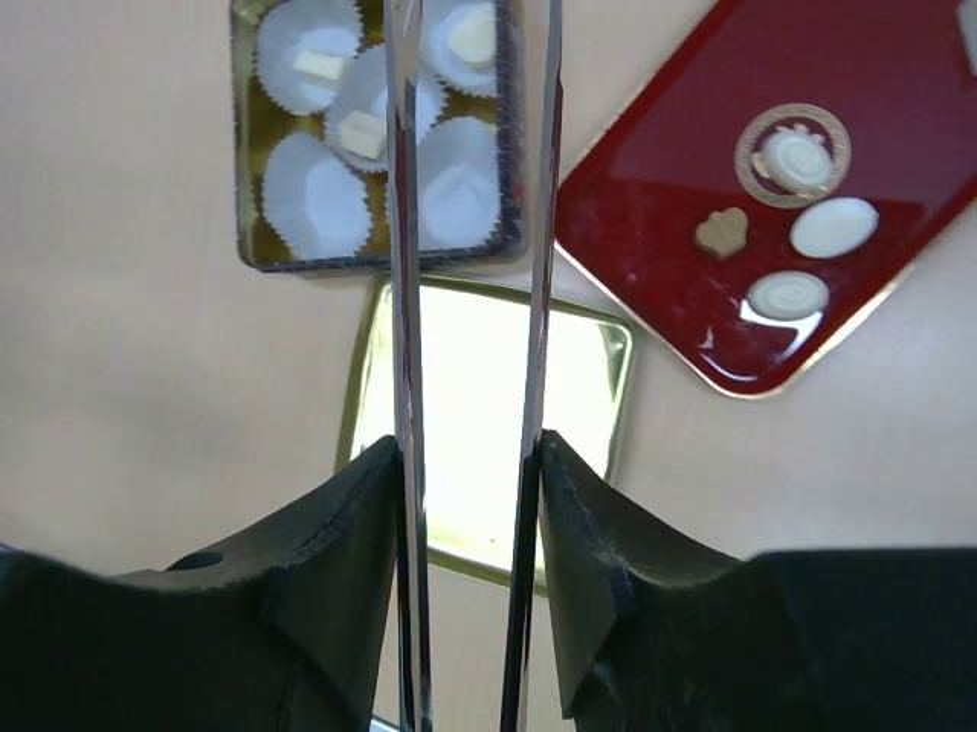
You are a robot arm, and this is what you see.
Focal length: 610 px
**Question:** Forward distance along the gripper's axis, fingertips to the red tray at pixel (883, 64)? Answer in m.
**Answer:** 0.234 m

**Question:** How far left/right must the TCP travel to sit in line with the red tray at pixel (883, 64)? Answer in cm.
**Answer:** right: 20.7 cm

